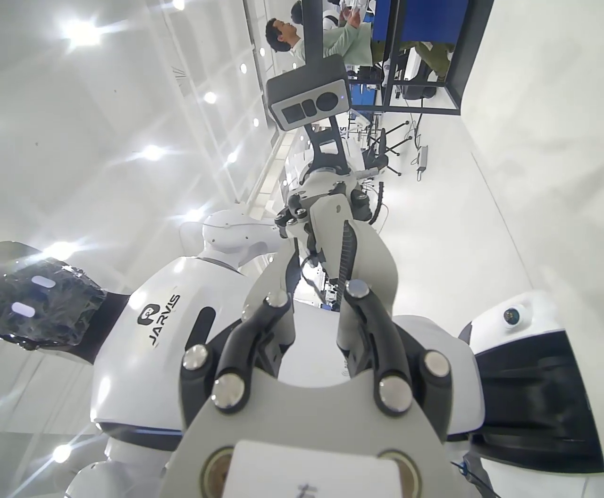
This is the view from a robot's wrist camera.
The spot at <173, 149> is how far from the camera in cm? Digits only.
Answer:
379.2
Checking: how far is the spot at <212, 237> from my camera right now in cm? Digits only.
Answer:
51.6
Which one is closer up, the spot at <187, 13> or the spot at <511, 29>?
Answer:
spot at <511, 29>
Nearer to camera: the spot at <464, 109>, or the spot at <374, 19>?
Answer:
spot at <464, 109>
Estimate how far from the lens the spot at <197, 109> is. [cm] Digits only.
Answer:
404.2
